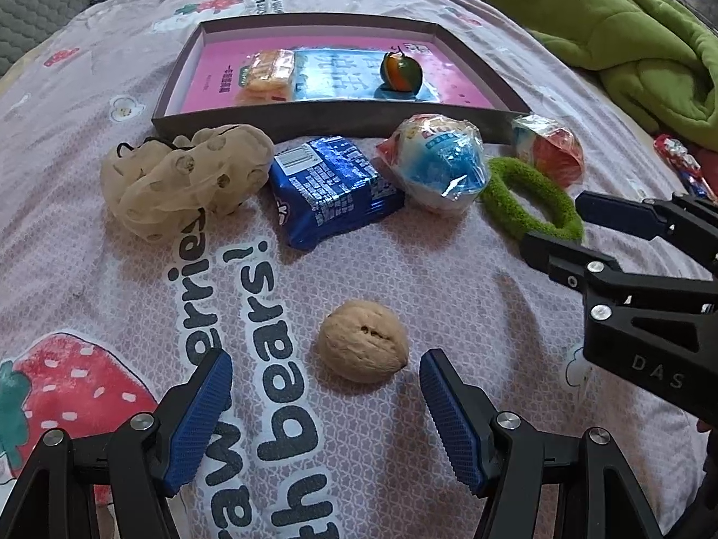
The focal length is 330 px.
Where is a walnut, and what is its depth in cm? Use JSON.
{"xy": [363, 342], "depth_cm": 11.5}
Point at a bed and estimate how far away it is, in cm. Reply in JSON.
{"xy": [442, 285], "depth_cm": 15.2}
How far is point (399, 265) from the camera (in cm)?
15.8
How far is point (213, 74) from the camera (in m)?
0.269
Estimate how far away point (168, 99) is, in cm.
21.3
